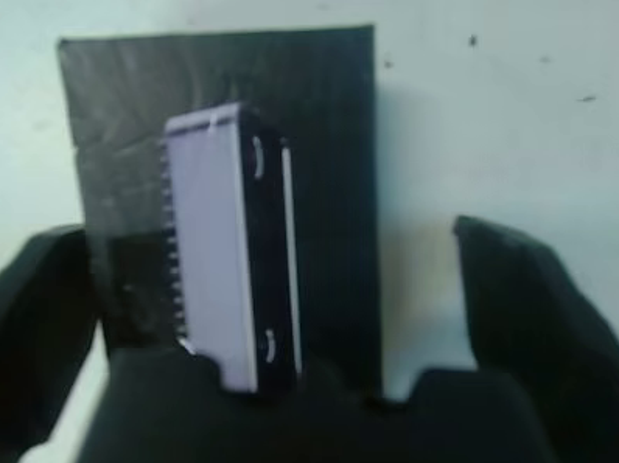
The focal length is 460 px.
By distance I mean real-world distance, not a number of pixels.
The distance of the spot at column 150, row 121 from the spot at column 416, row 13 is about 62 millimetres.
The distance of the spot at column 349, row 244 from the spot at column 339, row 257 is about 3 millimetres.
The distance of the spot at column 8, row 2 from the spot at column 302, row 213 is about 81 millimetres.
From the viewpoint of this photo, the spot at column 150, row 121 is 85 millimetres away.
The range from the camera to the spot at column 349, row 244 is 92 millimetres.
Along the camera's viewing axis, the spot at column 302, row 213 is 90 millimetres out.
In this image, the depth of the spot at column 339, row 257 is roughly 92 millimetres.
